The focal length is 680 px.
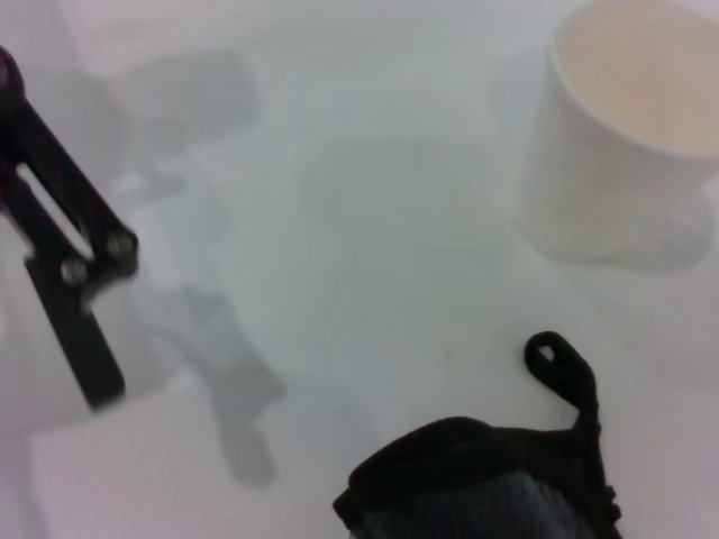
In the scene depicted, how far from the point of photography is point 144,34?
0.333 m

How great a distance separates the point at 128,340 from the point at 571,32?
7.80 inches

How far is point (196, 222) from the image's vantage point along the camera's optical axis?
0.934 ft

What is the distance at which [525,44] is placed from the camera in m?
0.360

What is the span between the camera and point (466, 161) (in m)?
0.318

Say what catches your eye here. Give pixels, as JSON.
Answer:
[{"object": "rag", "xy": [484, 482]}, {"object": "cup", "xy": [630, 124]}]

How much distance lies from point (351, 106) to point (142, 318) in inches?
5.53

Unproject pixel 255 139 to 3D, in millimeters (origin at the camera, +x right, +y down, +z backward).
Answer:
(-51, -60, -310)

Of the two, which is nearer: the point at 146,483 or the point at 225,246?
the point at 146,483

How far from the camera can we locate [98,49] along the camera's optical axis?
1.066 ft

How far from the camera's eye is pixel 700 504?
0.250m

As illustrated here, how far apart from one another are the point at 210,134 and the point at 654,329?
210mm

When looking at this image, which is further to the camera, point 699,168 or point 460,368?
point 460,368

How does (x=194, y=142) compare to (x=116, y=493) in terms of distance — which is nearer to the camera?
(x=116, y=493)

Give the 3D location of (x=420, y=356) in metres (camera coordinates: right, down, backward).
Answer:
(0.021, 0.033, -0.266)

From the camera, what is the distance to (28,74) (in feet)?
1.027

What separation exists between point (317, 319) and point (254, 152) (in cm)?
8.7

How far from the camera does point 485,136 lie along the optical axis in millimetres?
326
